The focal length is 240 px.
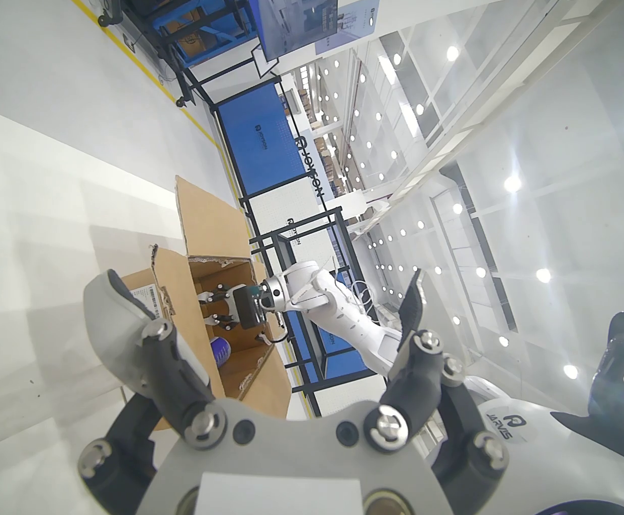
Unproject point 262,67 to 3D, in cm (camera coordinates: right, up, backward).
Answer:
(-58.7, 226.0, -279.7)

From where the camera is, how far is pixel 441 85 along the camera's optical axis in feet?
13.560

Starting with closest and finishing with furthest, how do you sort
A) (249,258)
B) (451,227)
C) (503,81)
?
(249,258)
(503,81)
(451,227)

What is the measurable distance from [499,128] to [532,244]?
1.969 m

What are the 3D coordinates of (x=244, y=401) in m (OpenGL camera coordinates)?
(-0.104, -0.226, -0.364)

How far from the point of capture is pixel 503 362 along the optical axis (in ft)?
15.936

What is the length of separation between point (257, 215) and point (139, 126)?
187.0 cm

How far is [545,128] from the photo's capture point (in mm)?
3404

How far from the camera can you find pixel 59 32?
1.103 metres

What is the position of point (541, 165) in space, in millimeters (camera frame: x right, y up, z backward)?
(3419, 1368, -3584)

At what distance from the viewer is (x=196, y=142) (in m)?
2.606

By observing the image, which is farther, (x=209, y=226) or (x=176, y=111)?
(x=176, y=111)

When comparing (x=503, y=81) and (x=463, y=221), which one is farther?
(x=463, y=221)

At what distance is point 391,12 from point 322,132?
2.685m

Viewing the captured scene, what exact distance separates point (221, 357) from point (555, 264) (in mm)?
5078

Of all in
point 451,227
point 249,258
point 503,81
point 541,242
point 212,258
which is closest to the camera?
point 212,258

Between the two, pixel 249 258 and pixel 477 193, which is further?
pixel 477 193

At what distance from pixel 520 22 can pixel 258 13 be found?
129.49 inches

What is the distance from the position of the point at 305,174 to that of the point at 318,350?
104.77 inches

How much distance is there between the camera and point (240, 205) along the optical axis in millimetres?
3417

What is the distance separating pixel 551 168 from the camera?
11.385 feet

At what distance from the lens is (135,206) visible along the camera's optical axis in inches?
18.84

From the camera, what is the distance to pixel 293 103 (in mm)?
3596
